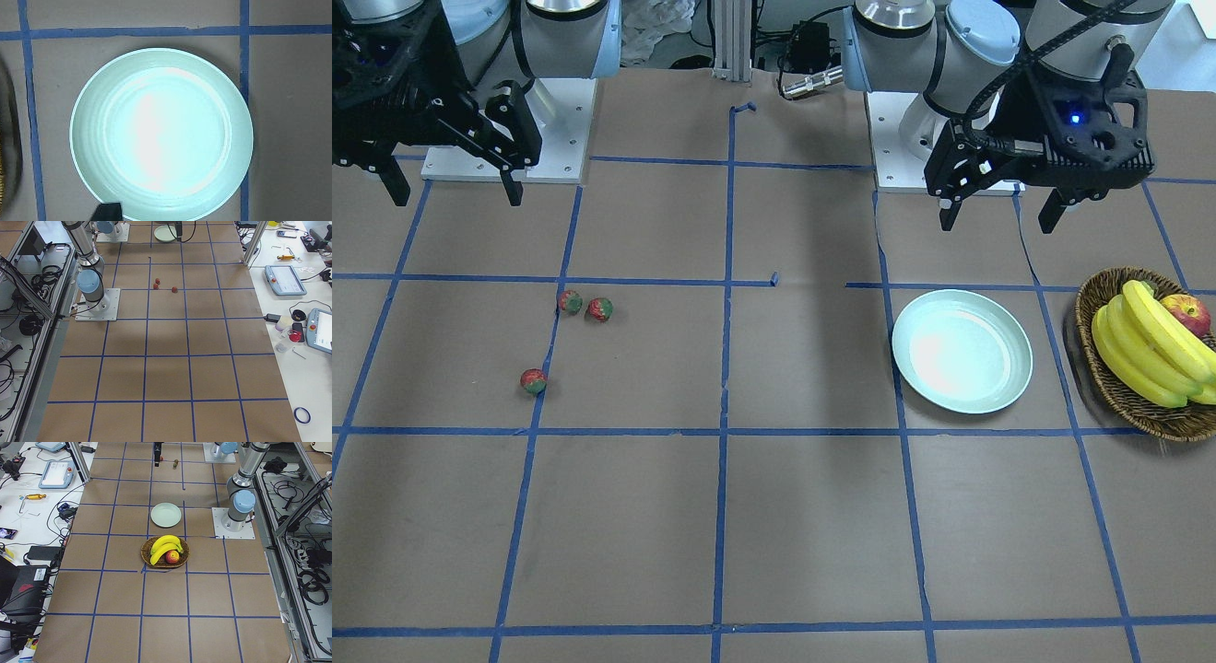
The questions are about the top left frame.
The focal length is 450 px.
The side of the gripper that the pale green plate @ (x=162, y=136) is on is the left.
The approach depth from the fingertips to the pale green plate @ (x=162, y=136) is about thirty-three centimetres.
